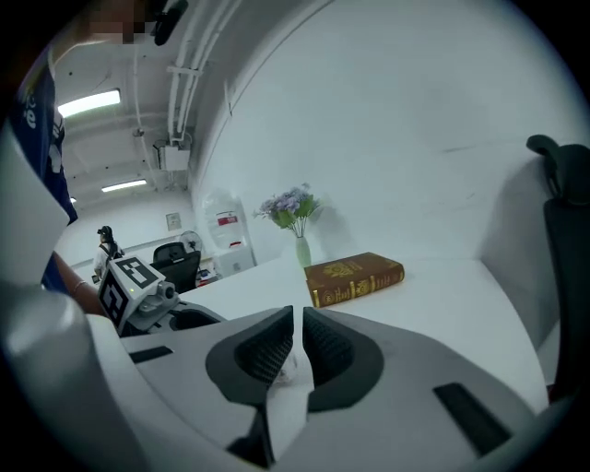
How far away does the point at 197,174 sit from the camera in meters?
2.697

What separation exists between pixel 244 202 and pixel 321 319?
1.214m

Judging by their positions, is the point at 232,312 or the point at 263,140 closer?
the point at 232,312

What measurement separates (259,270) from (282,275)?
6.90 inches

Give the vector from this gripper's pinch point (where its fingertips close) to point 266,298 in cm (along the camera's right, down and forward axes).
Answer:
(-8.2, 12.5, 28.0)

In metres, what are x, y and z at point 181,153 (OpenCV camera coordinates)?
(-2.518, -1.836, 2.239)

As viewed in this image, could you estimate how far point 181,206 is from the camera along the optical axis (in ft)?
13.797

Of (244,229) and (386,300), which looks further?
(244,229)

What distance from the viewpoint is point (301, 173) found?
2.115 ft

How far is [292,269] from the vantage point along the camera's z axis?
1.965 feet

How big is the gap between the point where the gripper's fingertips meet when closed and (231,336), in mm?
55

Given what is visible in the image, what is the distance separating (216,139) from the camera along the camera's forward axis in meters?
1.481

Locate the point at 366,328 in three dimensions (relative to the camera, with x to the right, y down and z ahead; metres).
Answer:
(0.039, 0.051, 0.065)

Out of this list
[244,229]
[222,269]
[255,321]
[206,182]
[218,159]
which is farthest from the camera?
[206,182]

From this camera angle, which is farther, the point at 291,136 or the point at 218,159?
the point at 218,159

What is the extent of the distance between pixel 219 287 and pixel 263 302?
293mm

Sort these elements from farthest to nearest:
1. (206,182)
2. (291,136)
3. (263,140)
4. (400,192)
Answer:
(206,182) → (263,140) → (291,136) → (400,192)

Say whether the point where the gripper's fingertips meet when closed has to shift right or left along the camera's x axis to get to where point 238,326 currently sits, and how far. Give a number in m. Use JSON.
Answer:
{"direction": "left", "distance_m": 0.027}

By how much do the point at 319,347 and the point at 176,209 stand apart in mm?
6047

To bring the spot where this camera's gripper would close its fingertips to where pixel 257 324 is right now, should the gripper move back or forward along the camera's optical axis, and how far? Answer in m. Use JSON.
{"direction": "back", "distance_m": 0.029}

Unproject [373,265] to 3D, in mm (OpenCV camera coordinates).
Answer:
(196, 72, 327)

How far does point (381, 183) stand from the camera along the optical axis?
414 millimetres

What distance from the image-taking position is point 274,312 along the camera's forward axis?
0.098 m

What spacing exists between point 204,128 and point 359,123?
295.8 centimetres

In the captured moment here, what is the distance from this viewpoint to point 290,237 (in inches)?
31.71

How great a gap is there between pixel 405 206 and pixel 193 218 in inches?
232.67

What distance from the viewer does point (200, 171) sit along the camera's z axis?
95.71 inches
